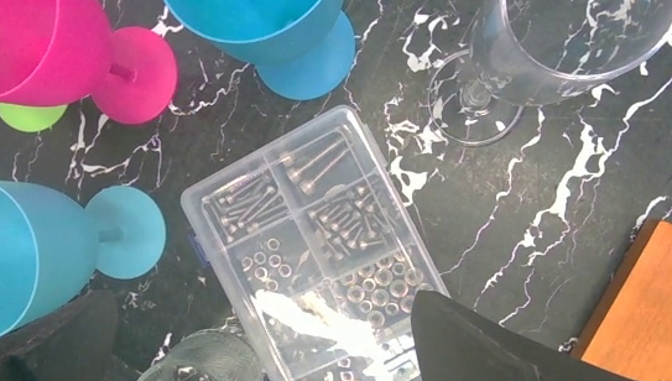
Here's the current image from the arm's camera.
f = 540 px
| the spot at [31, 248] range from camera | 32.1 cm |
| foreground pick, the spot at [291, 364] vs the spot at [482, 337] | the spot at [482, 337] |
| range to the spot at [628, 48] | 19.3 cm |
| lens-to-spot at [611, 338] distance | 36.4 cm |
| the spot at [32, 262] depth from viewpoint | 32.0 cm |
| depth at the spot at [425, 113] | 39.3 cm |
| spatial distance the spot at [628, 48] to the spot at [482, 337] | 13.4 cm |
